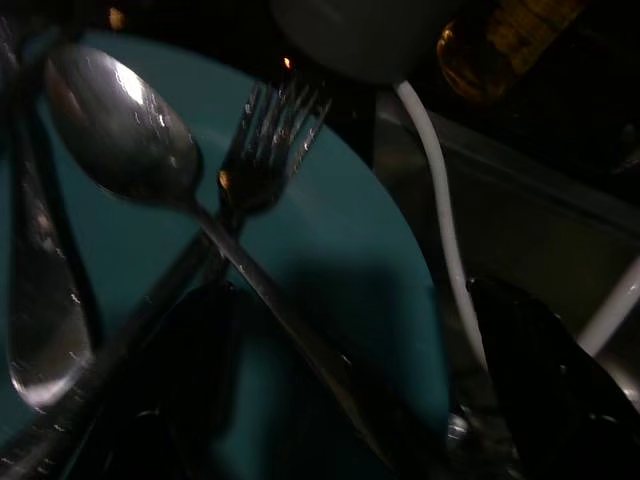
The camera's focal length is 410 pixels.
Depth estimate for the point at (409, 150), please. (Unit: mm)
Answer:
Roughly 283 mm
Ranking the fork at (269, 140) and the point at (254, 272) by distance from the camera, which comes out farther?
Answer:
The fork at (269, 140)
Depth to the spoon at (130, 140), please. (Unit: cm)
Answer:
Roughly 13.1 cm
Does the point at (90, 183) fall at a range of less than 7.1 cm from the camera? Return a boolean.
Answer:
False
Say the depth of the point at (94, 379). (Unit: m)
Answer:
Roughly 0.088 m
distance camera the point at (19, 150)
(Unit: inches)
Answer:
Roughly 5.0 in
